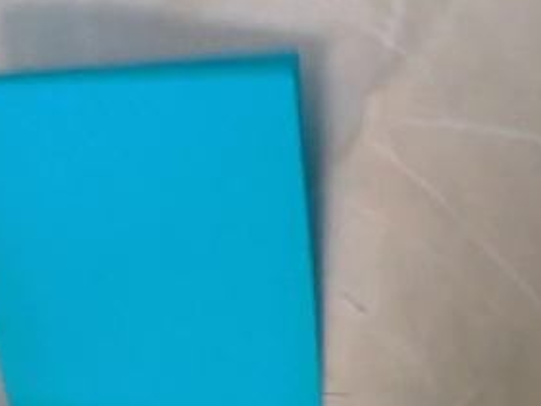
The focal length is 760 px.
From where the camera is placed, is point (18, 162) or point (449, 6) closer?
point (449, 6)

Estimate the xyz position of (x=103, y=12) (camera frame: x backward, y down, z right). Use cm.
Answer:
(-13.7, -3.2, -2.9)

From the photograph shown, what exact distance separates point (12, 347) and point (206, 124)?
0.288ft

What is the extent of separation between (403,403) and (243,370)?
0.092ft

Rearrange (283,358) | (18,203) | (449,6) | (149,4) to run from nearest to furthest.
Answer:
1. (449,6)
2. (283,358)
3. (149,4)
4. (18,203)

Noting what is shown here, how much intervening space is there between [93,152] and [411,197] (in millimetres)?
59

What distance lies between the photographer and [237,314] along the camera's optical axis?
110 millimetres

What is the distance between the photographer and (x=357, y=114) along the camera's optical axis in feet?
0.308

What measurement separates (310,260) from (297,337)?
0.038 ft

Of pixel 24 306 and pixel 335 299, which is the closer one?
pixel 335 299

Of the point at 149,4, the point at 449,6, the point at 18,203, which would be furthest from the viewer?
the point at 18,203

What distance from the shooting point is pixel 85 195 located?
131 mm

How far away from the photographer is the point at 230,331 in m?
0.112

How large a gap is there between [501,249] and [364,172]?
0.83 inches

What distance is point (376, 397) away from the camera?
0.097 m

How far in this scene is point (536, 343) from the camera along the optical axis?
78mm

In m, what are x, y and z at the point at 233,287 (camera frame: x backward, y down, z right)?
(-0.110, 0.012, -0.005)

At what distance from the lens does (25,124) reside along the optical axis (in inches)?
5.48

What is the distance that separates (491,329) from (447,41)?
0.032 meters

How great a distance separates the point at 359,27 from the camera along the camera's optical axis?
9.2cm

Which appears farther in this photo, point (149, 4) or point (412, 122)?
point (149, 4)

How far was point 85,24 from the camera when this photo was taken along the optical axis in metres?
0.142

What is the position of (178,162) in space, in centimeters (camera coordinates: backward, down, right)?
(-11.3, -0.6, -1.3)
